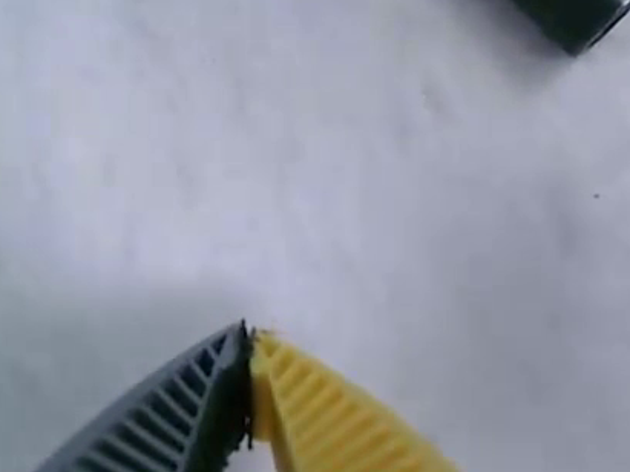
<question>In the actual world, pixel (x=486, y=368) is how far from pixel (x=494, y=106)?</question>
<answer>Around 5.2 cm.</answer>
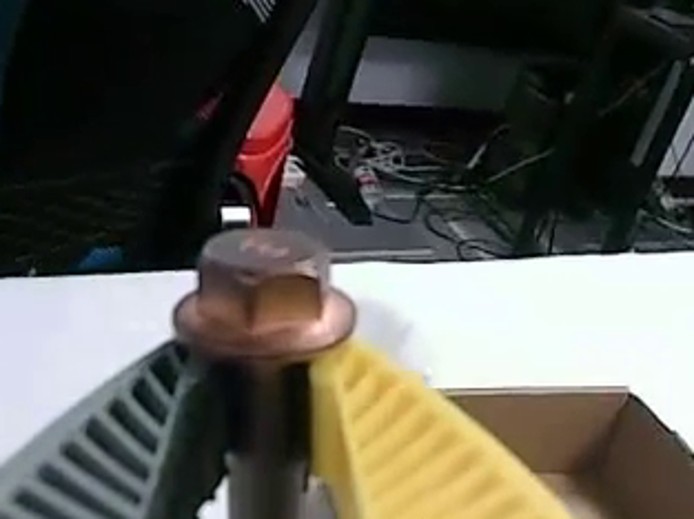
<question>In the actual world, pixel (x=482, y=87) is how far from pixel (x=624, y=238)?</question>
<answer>Around 51.2 cm.</answer>
